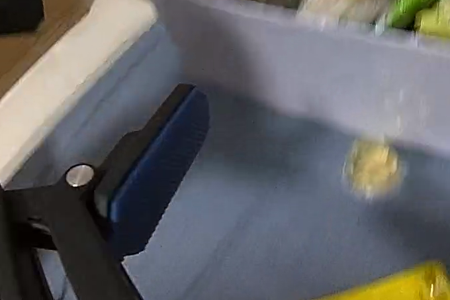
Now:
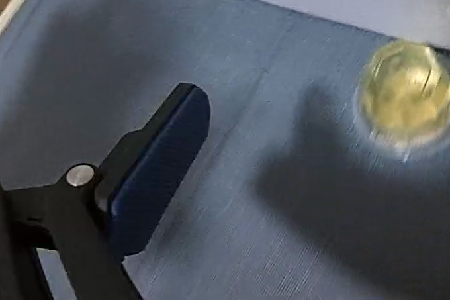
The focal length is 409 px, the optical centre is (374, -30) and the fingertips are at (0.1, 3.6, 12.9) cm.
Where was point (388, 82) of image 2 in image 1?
[362, 160]
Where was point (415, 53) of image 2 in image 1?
[376, 144]
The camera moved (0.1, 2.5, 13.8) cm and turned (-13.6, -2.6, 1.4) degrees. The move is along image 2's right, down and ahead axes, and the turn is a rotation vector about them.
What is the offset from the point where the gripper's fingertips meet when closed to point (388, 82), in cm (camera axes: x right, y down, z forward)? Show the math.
In image 1: (362, 160)
Lens distortion: too large to triangulate
Depth by eye ≈ 12.9 cm
Right of the camera = (x - centre x) * depth / focal length = (388 - 374) * 12.9 / 409 = 0.4 cm
Down from the camera = (y - centre y) * depth / focal length = (82 - (-30)) * 12.9 / 409 = 3.5 cm
Offset = (right, down, depth) - fingertips = (0.4, 3.5, 12.9) - (0.1, 3.6, 12.9) = (0.3, -0.1, 0.0) cm
Between the fingers? yes
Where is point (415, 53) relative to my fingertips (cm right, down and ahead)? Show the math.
In image 1: (376, 144)
Lens distortion: too large to triangulate
Depth by eye ≈ 13.6 cm
Right of the camera = (x - centre x) * depth / focal length = (415 - 374) * 13.6 / 409 = 1.4 cm
Down from the camera = (y - centre y) * depth / focal length = (53 - (-30)) * 13.6 / 409 = 2.8 cm
Offset = (right, down, depth) - fingertips = (1.4, 2.8, 13.6) - (0.1, 3.6, 12.9) = (1.3, -0.8, 0.7) cm
Between the fingers? maybe
